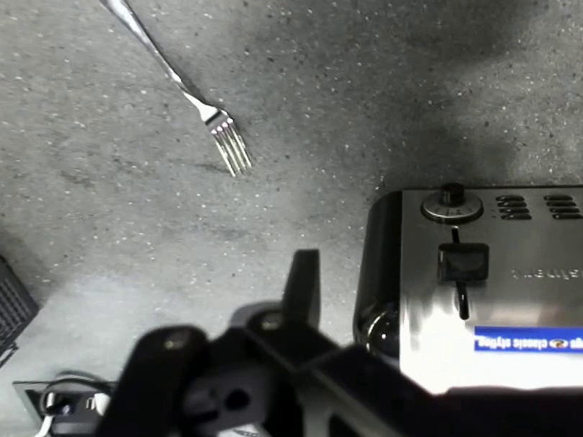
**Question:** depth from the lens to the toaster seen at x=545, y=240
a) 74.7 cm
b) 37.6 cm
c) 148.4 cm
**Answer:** b) 37.6 cm

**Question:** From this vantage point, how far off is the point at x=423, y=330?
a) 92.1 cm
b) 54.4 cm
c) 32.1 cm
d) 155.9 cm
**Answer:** c) 32.1 cm

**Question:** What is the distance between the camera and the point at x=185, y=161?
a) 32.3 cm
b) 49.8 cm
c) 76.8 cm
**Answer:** b) 49.8 cm

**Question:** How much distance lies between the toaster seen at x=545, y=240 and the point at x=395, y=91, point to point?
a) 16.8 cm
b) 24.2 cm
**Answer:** a) 16.8 cm

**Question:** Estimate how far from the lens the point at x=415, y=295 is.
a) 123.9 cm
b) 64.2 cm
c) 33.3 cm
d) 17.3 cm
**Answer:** c) 33.3 cm

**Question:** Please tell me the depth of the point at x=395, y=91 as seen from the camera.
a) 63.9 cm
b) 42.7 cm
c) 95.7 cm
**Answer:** b) 42.7 cm

